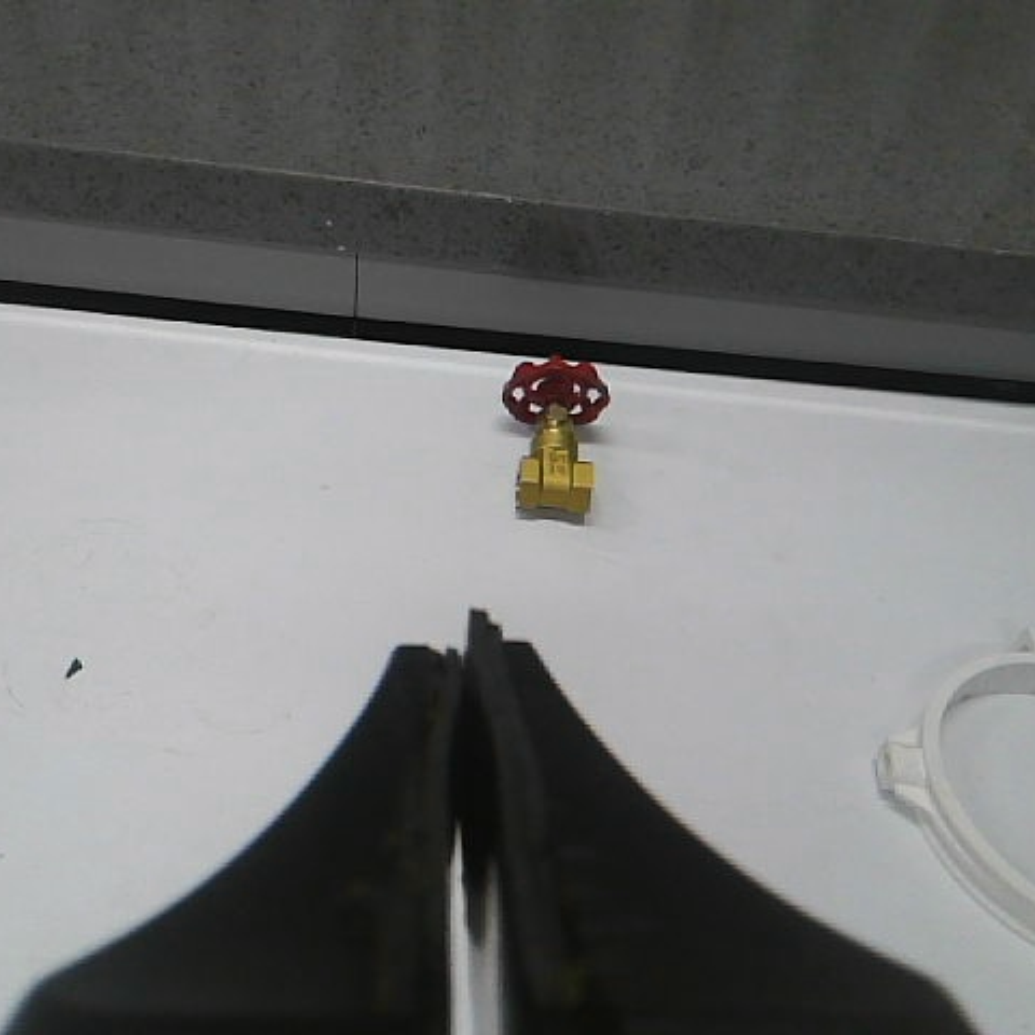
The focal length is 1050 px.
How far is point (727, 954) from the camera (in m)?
0.063
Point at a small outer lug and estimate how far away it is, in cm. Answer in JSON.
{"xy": [911, 766], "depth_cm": 39.5}
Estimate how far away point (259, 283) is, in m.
0.565
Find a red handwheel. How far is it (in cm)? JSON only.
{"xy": [555, 382], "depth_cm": 50.6}
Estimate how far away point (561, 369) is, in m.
0.500
